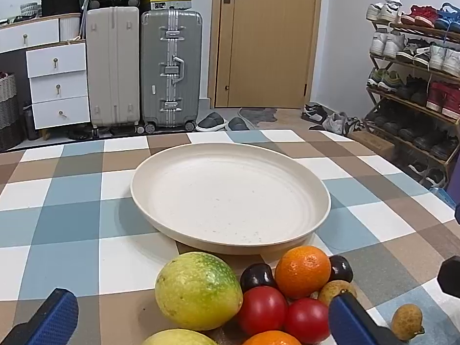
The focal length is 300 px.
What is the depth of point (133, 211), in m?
0.326
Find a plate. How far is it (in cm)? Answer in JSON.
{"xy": [215, 197], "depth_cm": 34.8}
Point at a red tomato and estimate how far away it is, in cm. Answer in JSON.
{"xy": [307, 314], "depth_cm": 18.2}
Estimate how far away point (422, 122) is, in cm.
145.6
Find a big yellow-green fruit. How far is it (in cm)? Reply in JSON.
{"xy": [198, 292], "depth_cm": 17.7}
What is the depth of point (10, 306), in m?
0.201
